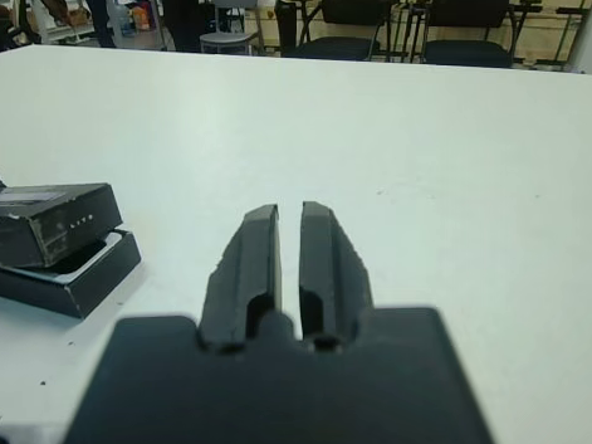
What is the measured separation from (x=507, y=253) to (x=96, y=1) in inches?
140.08

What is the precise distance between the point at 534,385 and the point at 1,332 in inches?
10.12

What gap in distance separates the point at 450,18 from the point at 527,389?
244.7 cm

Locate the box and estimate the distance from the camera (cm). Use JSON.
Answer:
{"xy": [63, 277], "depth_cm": 18.1}

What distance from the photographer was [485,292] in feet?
0.690

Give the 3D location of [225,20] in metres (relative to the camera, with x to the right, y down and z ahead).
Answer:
(-0.529, -1.510, 2.810)

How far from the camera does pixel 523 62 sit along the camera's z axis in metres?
2.264

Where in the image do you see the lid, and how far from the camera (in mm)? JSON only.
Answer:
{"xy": [18, 223], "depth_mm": 173}

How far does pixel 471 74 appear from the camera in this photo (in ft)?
1.840

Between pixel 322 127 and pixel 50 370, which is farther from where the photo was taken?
pixel 322 127

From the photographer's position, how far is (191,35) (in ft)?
8.544

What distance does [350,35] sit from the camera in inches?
98.48

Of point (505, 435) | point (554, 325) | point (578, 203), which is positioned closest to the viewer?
point (505, 435)

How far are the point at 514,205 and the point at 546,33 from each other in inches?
97.84

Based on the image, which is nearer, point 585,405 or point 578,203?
point 585,405

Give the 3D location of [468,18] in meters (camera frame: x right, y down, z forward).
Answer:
(0.961, -1.138, 2.115)

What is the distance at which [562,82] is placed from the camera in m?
0.517

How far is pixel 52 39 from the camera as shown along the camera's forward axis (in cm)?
282.2

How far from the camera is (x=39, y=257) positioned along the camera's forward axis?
177 mm
